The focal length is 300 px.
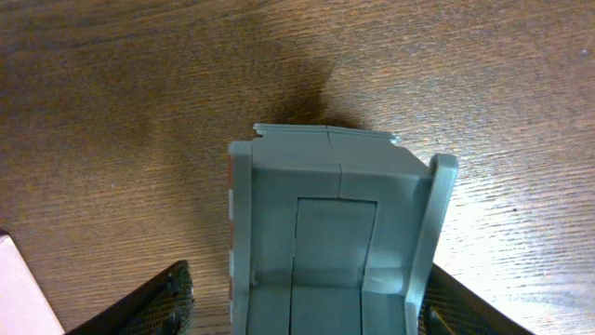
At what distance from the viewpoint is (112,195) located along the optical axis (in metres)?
0.134

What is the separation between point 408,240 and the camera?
0.069m

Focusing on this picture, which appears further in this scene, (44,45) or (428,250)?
(44,45)

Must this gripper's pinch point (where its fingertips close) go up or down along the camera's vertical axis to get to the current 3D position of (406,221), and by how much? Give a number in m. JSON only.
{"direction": "up", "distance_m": 0.023}

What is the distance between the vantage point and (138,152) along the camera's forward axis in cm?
12.7

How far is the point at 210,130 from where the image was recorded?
0.407 ft

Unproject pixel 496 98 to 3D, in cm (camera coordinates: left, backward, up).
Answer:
(-8.1, -12.1, 2.7)

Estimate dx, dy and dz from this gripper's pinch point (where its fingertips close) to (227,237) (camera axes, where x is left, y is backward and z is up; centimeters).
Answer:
(3.1, -4.7, 0.1)

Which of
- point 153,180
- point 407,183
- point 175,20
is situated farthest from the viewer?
point 153,180

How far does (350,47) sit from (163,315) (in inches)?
4.12

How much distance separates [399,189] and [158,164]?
10.4 centimetres

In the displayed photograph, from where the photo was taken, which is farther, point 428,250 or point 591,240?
point 591,240

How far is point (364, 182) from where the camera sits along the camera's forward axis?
0.063 m

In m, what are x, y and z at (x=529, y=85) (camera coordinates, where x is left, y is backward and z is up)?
(-0.094, -0.119, 0.032)

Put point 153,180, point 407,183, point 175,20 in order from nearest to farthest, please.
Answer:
point 407,183
point 175,20
point 153,180

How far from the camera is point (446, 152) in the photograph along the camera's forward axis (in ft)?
0.421

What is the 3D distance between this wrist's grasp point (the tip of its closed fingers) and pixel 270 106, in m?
0.065

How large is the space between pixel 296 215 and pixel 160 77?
3.36 inches

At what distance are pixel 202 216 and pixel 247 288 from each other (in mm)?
74

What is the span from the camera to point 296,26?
0.111 metres

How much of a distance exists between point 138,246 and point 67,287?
4.7 cm

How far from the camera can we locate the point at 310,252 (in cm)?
7.0

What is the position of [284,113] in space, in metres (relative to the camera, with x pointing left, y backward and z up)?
(0.004, -0.122, 0.021)

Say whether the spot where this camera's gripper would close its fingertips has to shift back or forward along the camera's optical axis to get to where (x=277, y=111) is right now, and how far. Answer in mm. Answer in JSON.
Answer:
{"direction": "forward", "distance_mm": 27}

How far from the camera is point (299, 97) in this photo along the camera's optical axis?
4.71 inches

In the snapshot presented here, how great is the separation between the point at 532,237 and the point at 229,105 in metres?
0.154

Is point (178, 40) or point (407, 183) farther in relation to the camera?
point (178, 40)
